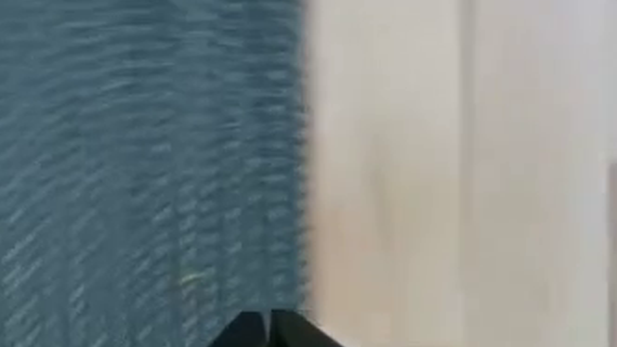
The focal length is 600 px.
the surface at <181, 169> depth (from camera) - 173 mm
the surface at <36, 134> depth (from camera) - 170 mm
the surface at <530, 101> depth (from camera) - 182 mm
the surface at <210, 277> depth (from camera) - 174 mm
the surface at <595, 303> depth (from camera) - 185 mm
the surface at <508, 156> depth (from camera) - 182 mm
